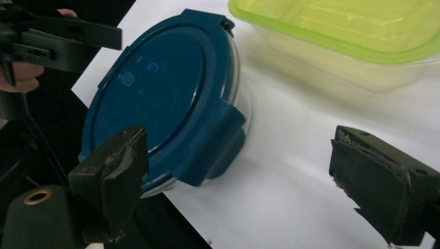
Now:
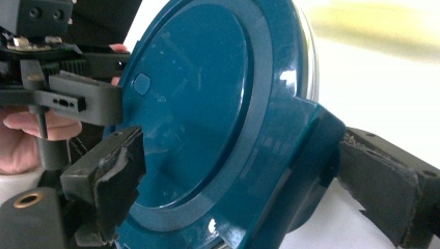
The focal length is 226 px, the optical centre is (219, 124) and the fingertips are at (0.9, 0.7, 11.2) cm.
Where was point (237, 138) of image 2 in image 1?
[187, 120]
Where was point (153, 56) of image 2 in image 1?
[138, 60]
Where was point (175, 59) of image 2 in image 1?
[156, 66]
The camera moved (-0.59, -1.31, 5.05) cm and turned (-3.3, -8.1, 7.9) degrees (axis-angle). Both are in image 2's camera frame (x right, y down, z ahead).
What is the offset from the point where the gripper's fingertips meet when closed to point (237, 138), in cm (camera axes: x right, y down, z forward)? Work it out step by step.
Same point in image 1: (187, 120)
Lens distortion: small
Without the rotation = (187, 120) rotated by (3.3, 8.1, -7.9) degrees = (218, 109)
Disparity in y = 109 - 138 = -29 px
Pixels from centre = 109 - 124 = -15 px
Depth = (focal length · move down - pixels from centre · move ahead) / disparity = (226 · (-1.31) - (-15) · 5.05) / (-29) = (-296.06 - (-75.75)) / (-29) = -220.31 / (-29) = 7.6 cm
Right of the camera = (x - centre x) · depth / focal length = (237 - 219) · 7.6 / 226 = 0.6 cm
Down from the camera = (y - centre y) · depth / focal length = (138 - 124) · 7.6 / 226 = 0.5 cm
From the fingertips = (right, down, depth) - fingertips = (0.6, 0.5, 7.6) - (0.9, 0.7, 11.2) = (-0.3, -0.2, -3.6) cm
Between the fingers? maybe
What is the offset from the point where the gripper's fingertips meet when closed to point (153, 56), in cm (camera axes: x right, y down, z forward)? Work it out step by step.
Same point in image 1: (138, 60)
Lens distortion: small
Without the rotation = (138, 60) rotated by (3.3, 8.1, -7.9) degrees = (163, 58)
Disparity in x = 163 - 153 = 10 px
Pixels from centre = 163 - 219 = -56 px
Depth = (focal length · move right - pixels from centre · move ahead) / disparity = (226 · (-0.59) - (-56) · 5.05) / 10 = (-133.34 - (-282.8)) / 10 = 149.46 / 10 = 14.9 cm
Right of the camera = (x - centre x) · depth / focal length = (153 - 219) · 14.9 / 226 = -4.4 cm
Down from the camera = (y - centre y) · depth / focal length = (56 - 124) · 14.9 / 226 = -4.5 cm
From the fingertips = (right, down, depth) - fingertips = (-4.4, -4.5, 14.9) - (0.9, 0.7, 11.2) = (-5.3, -5.2, 3.7) cm
Between the fingers? no
